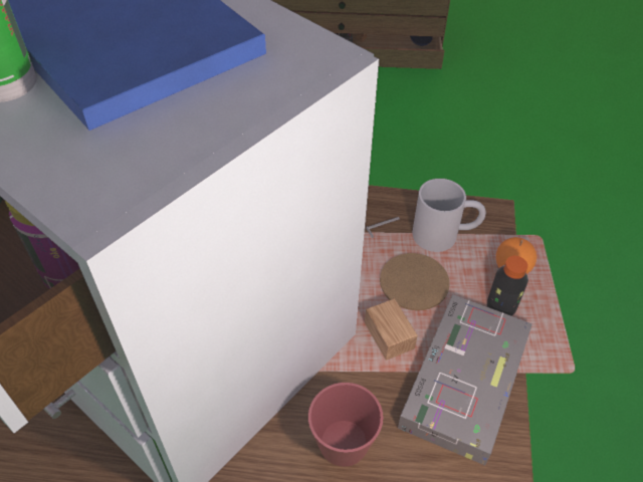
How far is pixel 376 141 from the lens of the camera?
98.34 inches

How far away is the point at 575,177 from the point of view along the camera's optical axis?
2.385m

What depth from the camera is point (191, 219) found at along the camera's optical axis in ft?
1.696

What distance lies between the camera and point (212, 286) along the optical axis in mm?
591

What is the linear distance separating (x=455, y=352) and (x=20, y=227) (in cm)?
56.2

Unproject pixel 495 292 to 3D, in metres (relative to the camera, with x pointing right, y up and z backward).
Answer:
(0.245, -0.073, -0.943)

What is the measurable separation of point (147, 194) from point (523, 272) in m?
0.576

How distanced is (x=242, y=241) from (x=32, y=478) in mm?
457

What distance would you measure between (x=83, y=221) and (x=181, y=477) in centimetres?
38.8

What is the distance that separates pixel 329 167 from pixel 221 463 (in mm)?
404

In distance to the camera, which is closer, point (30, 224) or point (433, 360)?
point (30, 224)

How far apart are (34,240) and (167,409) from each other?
20.3 centimetres

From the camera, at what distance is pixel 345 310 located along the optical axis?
0.872 metres

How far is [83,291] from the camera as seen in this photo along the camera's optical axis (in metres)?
0.508

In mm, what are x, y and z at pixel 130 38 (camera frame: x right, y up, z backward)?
(-161, 171, -582)

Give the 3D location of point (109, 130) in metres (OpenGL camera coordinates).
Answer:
(-0.166, 0.087, -0.539)

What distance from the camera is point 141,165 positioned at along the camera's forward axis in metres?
0.514

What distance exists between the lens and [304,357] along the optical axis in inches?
33.47

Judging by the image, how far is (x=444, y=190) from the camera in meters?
1.037
